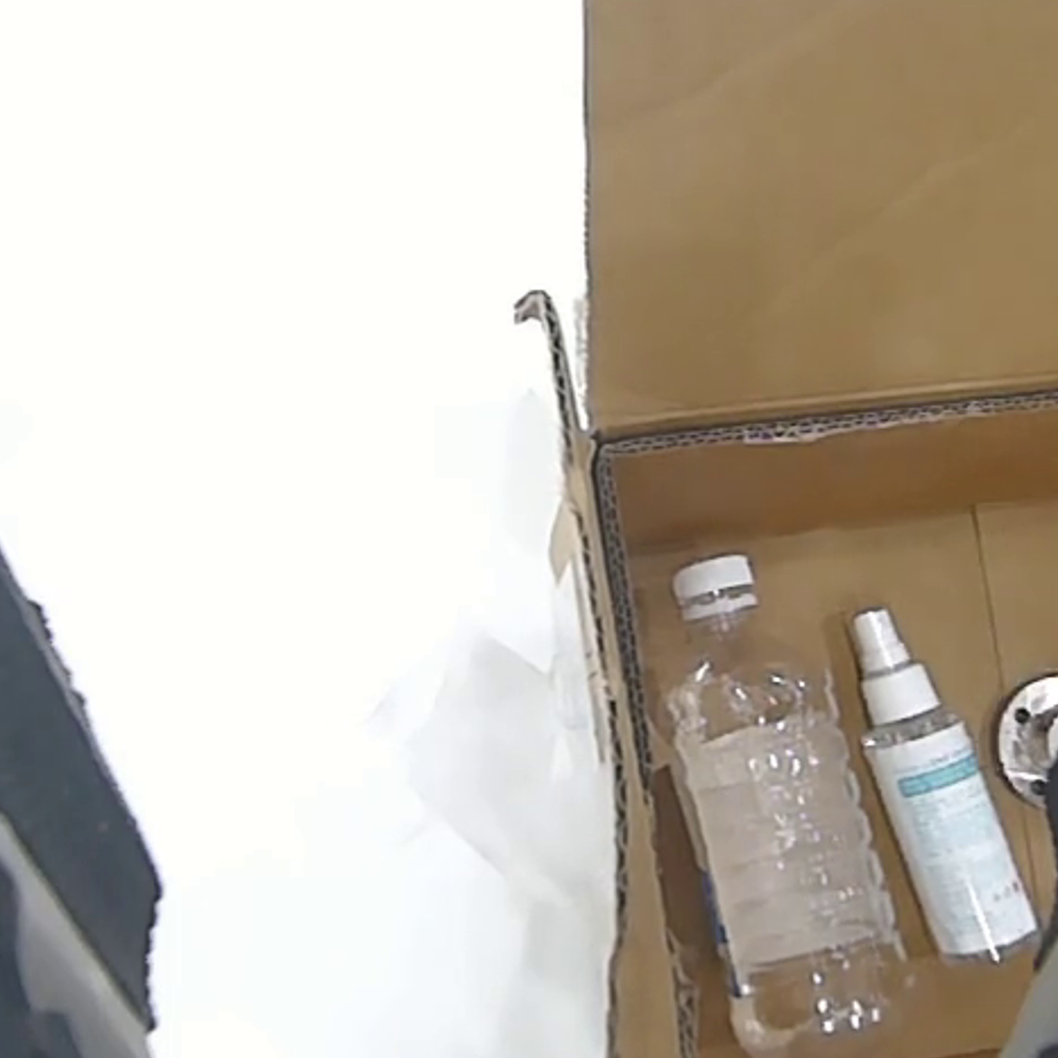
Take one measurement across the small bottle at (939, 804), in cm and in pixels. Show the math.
Actual size: about 14.0 cm
Edge pixels: (867, 610), (996, 958)
Size in pixels = sqrt((996 - 867)^2 + (958 - 610)^2) = 371 px
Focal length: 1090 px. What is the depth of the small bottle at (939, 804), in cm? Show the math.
Depth = focal length * actual size / size in pixels = 1090 * 14.0 / 371 = 41.1 cm
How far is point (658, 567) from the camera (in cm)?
42.8
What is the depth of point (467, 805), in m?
0.433
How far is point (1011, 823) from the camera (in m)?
0.442
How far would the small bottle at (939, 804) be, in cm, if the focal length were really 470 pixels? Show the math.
Depth = focal length * actual size / size in pixels = 470 * 14.0 / 371 = 17.7 cm
